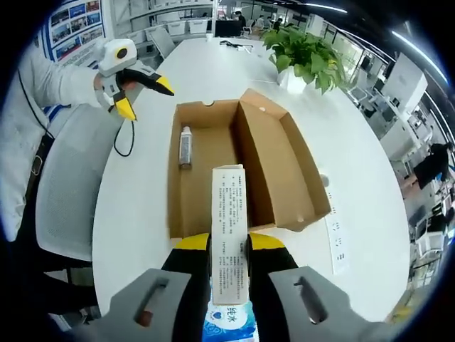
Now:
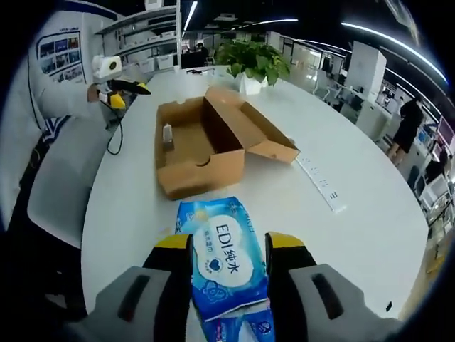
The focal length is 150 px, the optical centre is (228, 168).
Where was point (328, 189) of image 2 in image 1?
[338, 249]
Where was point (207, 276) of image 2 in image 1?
[210, 320]
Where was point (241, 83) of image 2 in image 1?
[284, 77]
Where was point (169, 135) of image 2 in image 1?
[187, 149]
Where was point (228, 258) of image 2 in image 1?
[229, 313]
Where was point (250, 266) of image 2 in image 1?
[245, 317]
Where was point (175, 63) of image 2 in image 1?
[208, 29]
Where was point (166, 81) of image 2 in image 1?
[196, 51]
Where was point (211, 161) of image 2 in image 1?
hidden
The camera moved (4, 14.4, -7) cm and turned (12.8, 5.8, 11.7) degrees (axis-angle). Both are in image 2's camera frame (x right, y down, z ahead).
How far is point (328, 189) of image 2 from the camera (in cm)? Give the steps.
Same point in image 1: (338, 249)
Lens distortion: too large to triangulate
Depth by eye ≈ 30.5 cm
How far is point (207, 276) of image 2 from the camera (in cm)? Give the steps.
Same point in image 1: (210, 320)
Lens distortion: too large to triangulate
Depth by eye ≈ 15.9 cm
